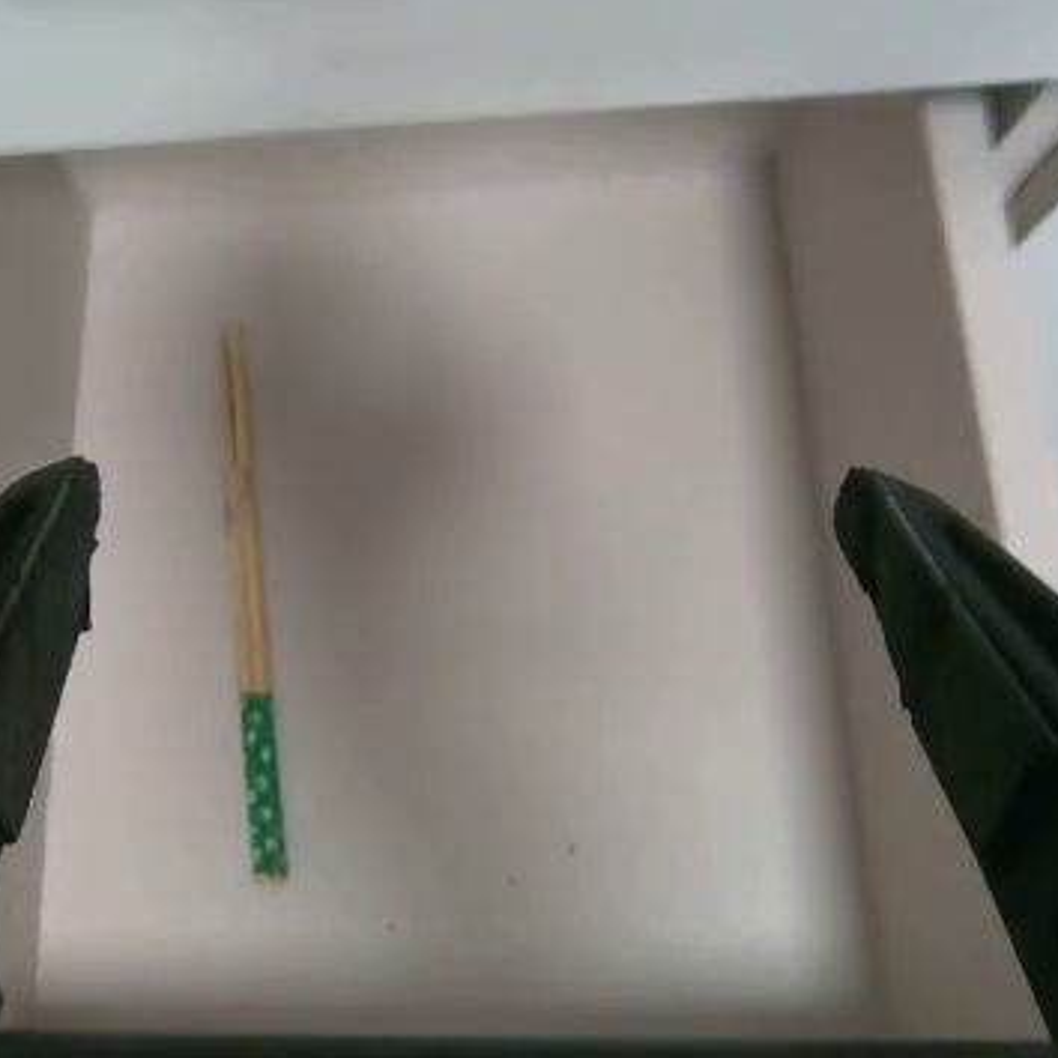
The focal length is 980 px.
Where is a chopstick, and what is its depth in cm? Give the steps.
Position in the image: (237, 413)
Endpoints: (230, 326), (270, 881)
Apparent size = √((270 - 230)² + (881 - 326)²) = 556 px
Actual size ≈ 23.5 cm
Depth = focal length · actual size / apparent size = 980 · 23.5 / 556 = 41.4 cm
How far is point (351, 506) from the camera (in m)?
0.417
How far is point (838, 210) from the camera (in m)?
0.358
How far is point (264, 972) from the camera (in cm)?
37.9
